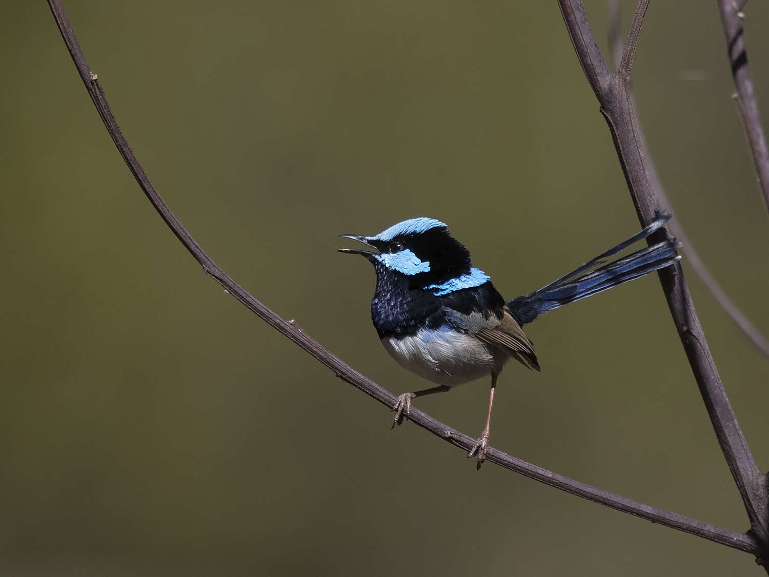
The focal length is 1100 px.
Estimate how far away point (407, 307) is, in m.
0.333
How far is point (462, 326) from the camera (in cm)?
33.6
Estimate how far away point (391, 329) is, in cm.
33.4
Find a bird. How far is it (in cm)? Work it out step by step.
Pixel: (469, 305)
Opposite edges: (375, 324), (679, 257)
Span in pixels = sqrt((679 - 375)^2 + (324 - 257)^2) = 311 px
Physical span ≈ 9.5 cm
Depth = focal length * physical span / span in pixels = 1100 * 9.5 / 311 = 33.6 cm
